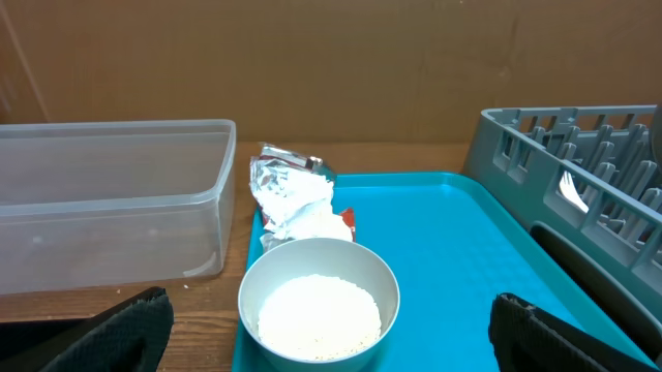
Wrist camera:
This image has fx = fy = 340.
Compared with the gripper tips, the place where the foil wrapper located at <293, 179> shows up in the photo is higher.
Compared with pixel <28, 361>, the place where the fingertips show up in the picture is higher.
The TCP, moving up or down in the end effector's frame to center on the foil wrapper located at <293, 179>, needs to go 3.6 inches down.
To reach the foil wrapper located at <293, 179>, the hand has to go left.
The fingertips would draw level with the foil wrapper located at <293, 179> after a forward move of 11.2 inches.
